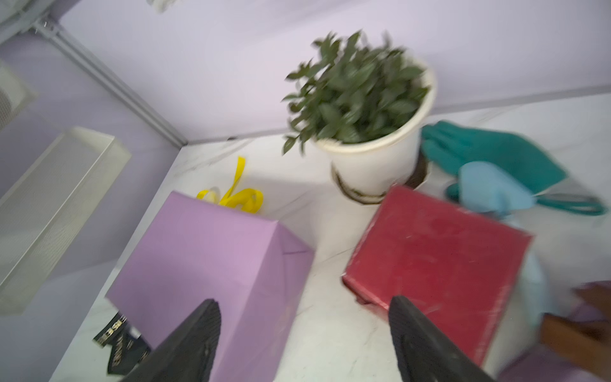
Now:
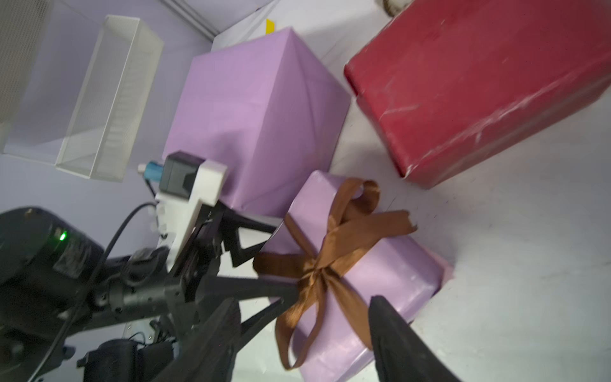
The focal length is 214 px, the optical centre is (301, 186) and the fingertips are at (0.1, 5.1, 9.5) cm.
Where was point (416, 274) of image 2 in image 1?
out of view
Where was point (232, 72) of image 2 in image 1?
[216, 234]
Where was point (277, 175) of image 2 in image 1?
[251, 348]
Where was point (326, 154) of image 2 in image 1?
[293, 307]
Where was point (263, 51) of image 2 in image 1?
[248, 230]
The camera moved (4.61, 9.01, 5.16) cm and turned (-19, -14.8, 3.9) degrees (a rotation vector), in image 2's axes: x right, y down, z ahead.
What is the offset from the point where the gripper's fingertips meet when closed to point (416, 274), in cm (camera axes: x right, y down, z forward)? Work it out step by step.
In image 1: out of view, so can't triangulate
Depth by eye ≈ 14.9 cm
Right of the camera ≈ 8.0 cm
Down from the camera ≈ 5.7 cm
From the fingertips = (right, down, depth) - fingertips = (8.0, 5.7, 14.9) - (0.1, 5.1, 9.5) = (7.9, 0.6, 5.4) cm
Between the fingers? no
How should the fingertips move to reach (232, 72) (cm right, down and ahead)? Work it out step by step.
In image 1: (216, 234)
Lens distortion: small, but non-square pixels can throw off triangulation
Depth by eye ≈ 24.8 cm
Right of the camera ≈ -8.0 cm
Down from the camera ≈ -12.3 cm
From the fingertips = (right, down, depth) - fingertips = (-8.0, -12.3, 24.8) - (0.1, 5.1, 9.5) = (-8.1, -17.4, 15.3) cm
Between the fingers? no
